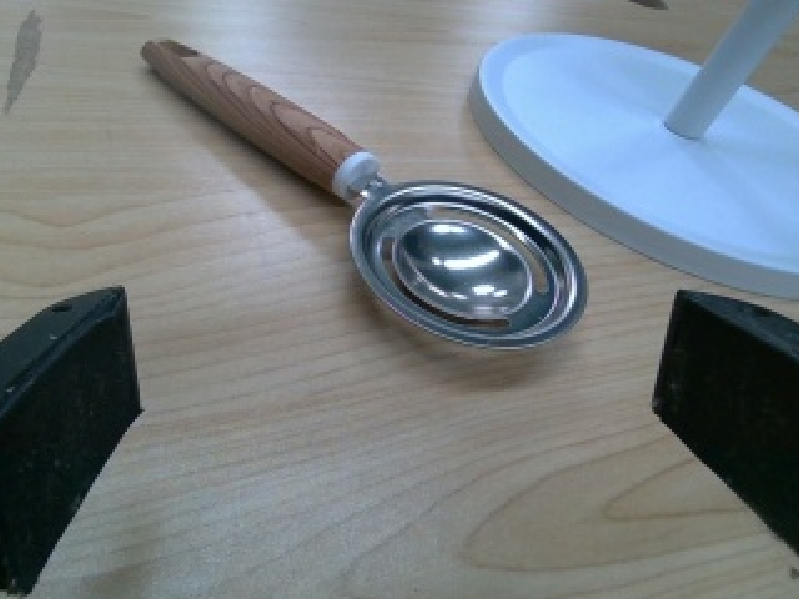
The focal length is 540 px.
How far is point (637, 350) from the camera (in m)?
0.169
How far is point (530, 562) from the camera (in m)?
0.118
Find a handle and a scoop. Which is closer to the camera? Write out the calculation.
Handle: at (290, 133), depth: about 18.6 cm
Scoop: at (465, 263), depth: about 16.5 cm
Comparison: 16.5 < 18.6
Closer: scoop
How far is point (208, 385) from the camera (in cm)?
13.4
